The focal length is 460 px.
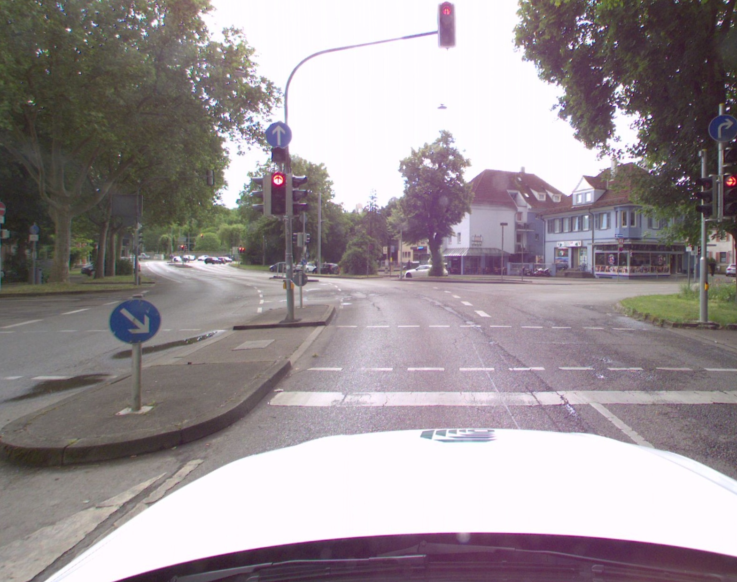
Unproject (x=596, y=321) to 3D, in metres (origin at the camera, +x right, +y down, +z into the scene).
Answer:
(5.82, 0.79, 10.82)

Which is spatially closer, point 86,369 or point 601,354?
point 601,354

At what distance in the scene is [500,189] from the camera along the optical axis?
5795 cm

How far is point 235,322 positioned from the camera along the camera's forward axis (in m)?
12.3

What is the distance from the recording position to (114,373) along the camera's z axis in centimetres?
728

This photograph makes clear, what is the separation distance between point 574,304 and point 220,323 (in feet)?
37.3

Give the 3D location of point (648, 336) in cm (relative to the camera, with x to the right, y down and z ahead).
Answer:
(569, 94, 845)

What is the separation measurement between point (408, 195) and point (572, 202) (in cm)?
2369

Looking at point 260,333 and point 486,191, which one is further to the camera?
point 486,191

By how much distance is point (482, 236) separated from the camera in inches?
2169

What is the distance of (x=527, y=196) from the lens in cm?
5796

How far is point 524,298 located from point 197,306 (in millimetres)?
12144

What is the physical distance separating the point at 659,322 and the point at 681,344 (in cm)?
282

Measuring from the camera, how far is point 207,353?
322 inches

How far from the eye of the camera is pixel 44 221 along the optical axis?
32319 millimetres

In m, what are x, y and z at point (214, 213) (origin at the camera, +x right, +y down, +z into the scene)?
(-17.10, -9.01, 56.35)

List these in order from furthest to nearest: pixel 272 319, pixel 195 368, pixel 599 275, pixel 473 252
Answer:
pixel 473 252
pixel 599 275
pixel 272 319
pixel 195 368

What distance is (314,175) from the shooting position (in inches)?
2835

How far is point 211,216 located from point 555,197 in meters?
44.4

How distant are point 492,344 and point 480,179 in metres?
54.4

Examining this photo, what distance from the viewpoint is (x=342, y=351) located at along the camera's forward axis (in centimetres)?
771

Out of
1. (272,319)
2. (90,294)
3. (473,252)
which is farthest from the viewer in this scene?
(473,252)

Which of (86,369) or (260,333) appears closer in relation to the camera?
(86,369)
